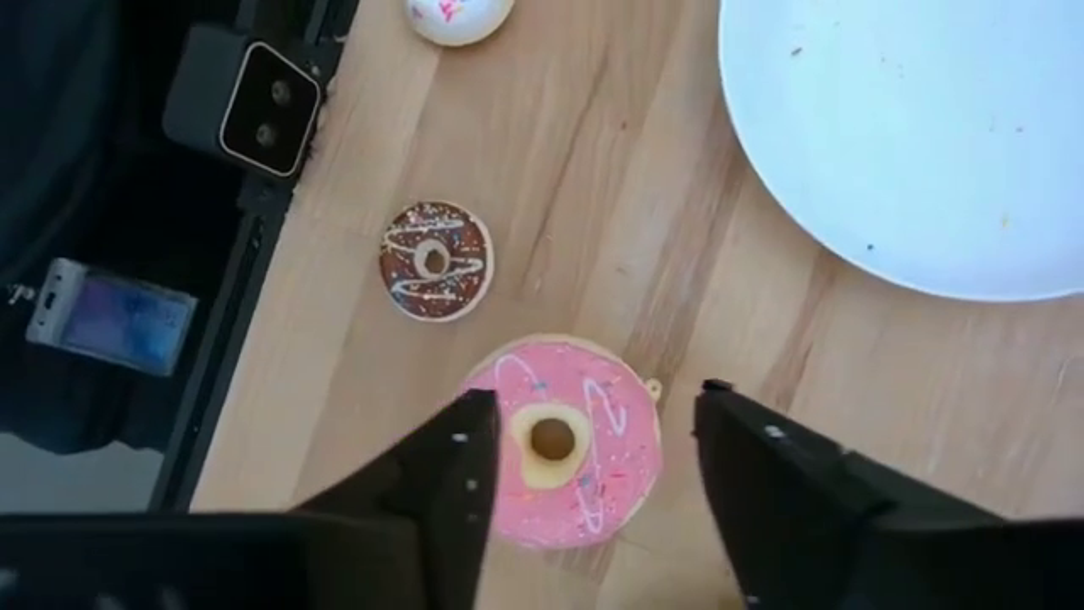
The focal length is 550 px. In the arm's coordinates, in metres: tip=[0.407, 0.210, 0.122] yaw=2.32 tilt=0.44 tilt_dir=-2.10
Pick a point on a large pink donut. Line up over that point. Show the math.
Large pink donut: at (547, 370)
Spot straight below the gripper: (607, 375)
Offset right in the image: about -0.022 m
Offset up in the image: about 0.001 m
Image right, in the arm's axes = (cos(yaw), sin(yaw)) = (cos(2.32), sin(2.32)) = (-0.681, 0.732)
Image up, in the arm's axes = (-sin(yaw), cos(yaw)) = (-0.732, -0.681)
Move = offset right * image right + offset up * image up = -0.022 * (-0.681, 0.732) + 0.001 * (-0.732, -0.681) = (0.014, -0.017) m
Goal = tip + move = (0.407, 0.210) + (0.014, -0.017) = (0.421, 0.193) m
Length of the move = sqrt(0.014^2 + (-0.017)^2) = 0.022 m
Already lined up (within 0.02 m)? 0.022 >= 0.02, so no
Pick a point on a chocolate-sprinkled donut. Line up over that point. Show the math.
Chocolate-sprinkled donut: at (437, 244)
Spot straight below the gripper: (607, 375)
Offset right in the image: about -0.067 m
Offset up in the image: about 0.050 m
Image right, in the arm's axes = (cos(yaw), sin(yaw)) = (cos(2.32), sin(2.32)) = (-0.681, 0.732)
Image up, in the arm's axes = (-sin(yaw), cos(yaw)) = (-0.732, -0.681)
Move = offset right * image right + offset up * image up = -0.067 * (-0.681, 0.732) + 0.050 * (-0.732, -0.681) = (0.009, -0.083) m
Goal = tip + move = (0.407, 0.210) + (0.009, -0.083) = (0.416, 0.127) m
Length of the move = sqrt(0.009^2 + (-0.083)^2) = 0.083 m
Already lined up (within 0.02 m)? 0.083 >= 0.02, so no
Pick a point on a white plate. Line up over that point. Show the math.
White plate: at (905, 102)
Spot straight below the gripper: (607, 375)
Offset right in the image: about 0.116 m
Offset up in the image: about 0.105 m
Image right, in the arm's axes = (cos(yaw), sin(yaw)) = (cos(2.32), sin(2.32)) = (-0.681, 0.732)
Image up, in the arm's axes = (-sin(yaw), cos(yaw)) = (-0.732, -0.681)
Move = offset right * image right + offset up * image up = 0.116 * (-0.681, 0.732) + 0.105 * (-0.732, -0.681) = (-0.156, 0.013) m
Goal = tip + move = (0.407, 0.210) + (-0.156, 0.013) = (0.251, 0.223) m
Length of the move = sqrt((-0.156)^2 + 0.013^2) = 0.157 m
Already lined up (within 0.02 m)? 0.157 >= 0.02, so no
